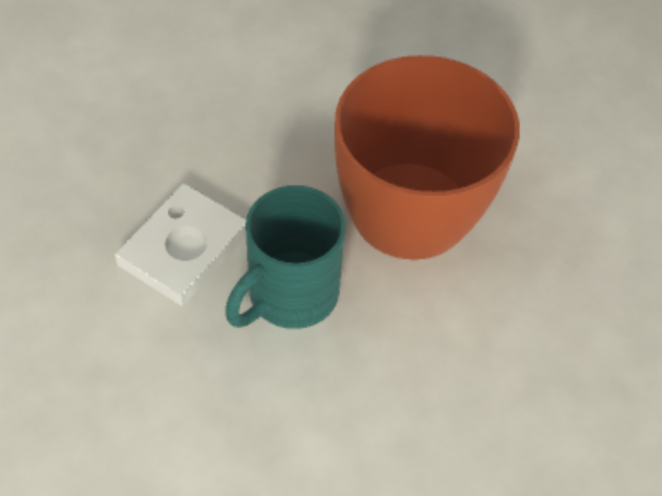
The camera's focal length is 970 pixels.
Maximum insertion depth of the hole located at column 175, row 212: 1.0 cm
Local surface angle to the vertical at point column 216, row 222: 90 degrees
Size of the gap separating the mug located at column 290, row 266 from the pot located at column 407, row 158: 2.1 cm
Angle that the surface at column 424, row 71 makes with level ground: 88 degrees
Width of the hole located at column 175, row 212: 1.3 cm
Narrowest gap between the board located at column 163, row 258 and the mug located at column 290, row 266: 2.6 cm
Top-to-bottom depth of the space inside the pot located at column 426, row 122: 10.3 cm
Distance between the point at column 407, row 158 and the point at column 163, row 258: 22.3 cm
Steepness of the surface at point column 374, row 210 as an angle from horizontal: 84 degrees
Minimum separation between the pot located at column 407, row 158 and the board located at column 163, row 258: 7.7 cm
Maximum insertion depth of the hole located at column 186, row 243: 1.3 cm
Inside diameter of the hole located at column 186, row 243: 3.3 cm
